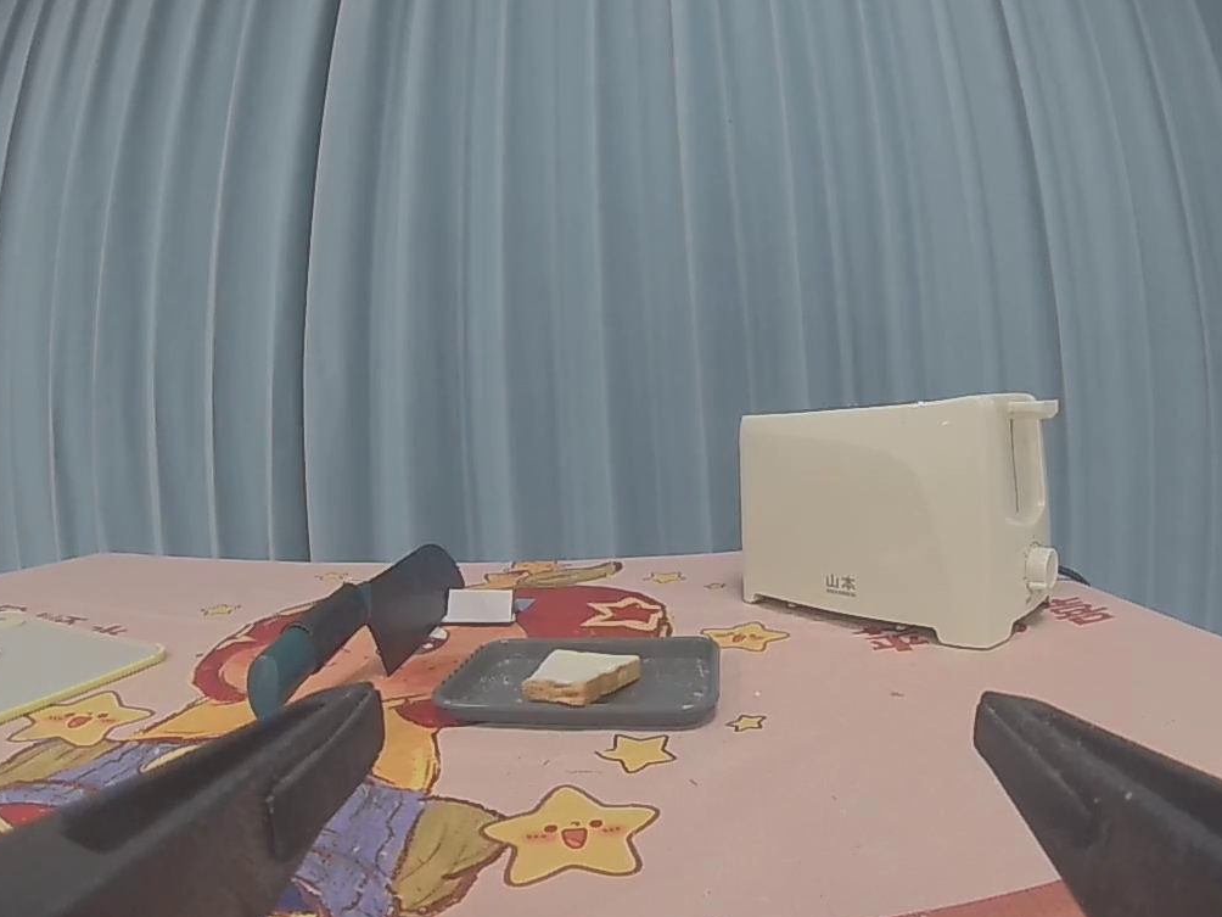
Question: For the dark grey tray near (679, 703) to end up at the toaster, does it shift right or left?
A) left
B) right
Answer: B

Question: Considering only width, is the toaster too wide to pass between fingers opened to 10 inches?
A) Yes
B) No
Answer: B

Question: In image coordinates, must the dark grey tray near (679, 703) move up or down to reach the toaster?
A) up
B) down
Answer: A

